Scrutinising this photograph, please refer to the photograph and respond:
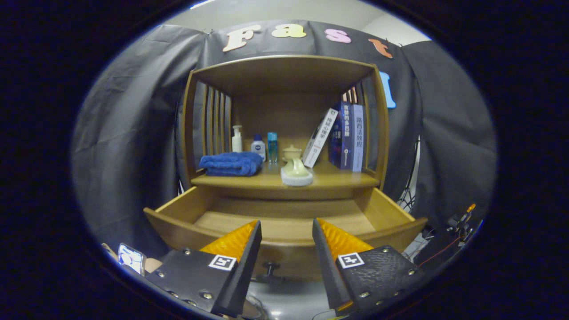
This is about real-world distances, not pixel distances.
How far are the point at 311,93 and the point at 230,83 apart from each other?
1.233 ft

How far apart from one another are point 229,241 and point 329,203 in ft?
1.39

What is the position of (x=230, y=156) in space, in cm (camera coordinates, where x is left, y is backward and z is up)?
(18.4, -43.8, 3.6)

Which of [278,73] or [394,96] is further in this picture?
[394,96]

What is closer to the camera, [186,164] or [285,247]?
[285,247]

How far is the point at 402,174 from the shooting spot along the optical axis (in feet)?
2.52

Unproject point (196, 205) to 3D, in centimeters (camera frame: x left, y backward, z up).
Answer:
(27.7, -35.8, -13.6)

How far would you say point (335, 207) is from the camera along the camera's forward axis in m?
0.43

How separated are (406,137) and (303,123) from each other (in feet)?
2.27

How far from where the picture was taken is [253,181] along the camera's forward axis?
0.38 m

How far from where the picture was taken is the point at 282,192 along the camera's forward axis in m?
0.49

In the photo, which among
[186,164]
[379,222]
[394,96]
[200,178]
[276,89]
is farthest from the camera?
[394,96]

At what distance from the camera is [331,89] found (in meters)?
0.53

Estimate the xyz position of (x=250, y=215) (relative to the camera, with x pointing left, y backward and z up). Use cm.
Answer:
(11.5, -40.6, -17.1)

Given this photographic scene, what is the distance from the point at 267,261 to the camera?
173 mm

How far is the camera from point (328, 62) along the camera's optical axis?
0.30 metres

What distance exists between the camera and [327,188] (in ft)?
1.11

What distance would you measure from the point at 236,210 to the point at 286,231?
0.19m

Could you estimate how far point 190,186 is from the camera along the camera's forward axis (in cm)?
35.6

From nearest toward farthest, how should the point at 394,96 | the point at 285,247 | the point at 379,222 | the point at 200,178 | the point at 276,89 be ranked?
1. the point at 285,247
2. the point at 379,222
3. the point at 200,178
4. the point at 276,89
5. the point at 394,96

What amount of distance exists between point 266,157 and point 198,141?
434 millimetres

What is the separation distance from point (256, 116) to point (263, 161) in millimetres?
256

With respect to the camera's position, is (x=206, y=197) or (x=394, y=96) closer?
(x=206, y=197)
